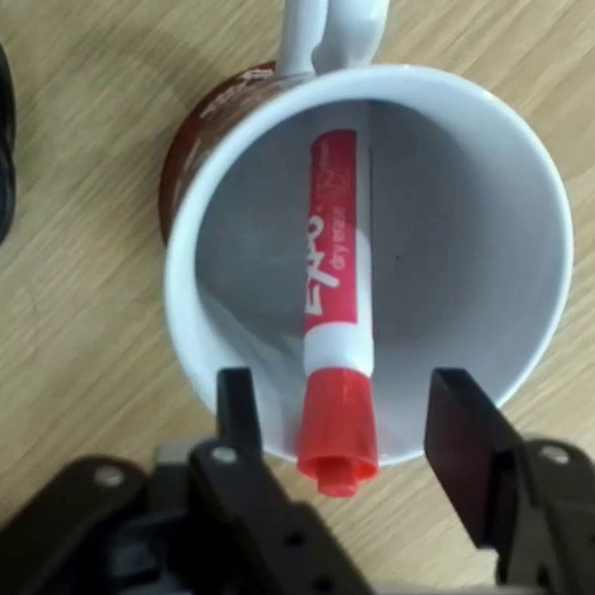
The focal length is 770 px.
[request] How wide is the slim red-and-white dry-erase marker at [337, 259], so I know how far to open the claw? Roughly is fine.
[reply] Close to 15 mm.
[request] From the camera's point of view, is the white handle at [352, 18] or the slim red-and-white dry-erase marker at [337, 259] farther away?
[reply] It would be the slim red-and-white dry-erase marker.
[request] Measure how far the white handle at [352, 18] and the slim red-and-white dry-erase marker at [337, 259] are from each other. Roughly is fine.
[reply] The distance is about 54 mm.
